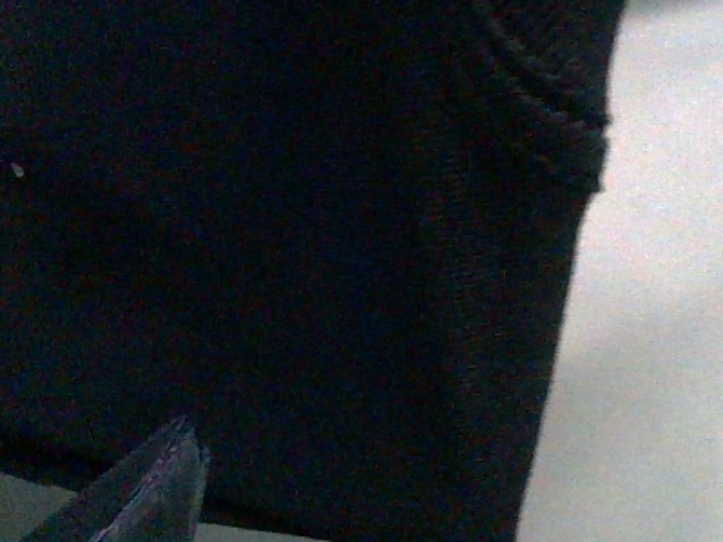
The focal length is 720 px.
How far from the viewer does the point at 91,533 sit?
3.09 inches

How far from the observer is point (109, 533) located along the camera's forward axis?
0.260 ft

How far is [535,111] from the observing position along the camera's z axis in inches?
3.37

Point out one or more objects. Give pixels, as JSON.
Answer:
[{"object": "shirt", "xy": [261, 185]}]

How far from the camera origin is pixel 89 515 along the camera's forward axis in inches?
3.21
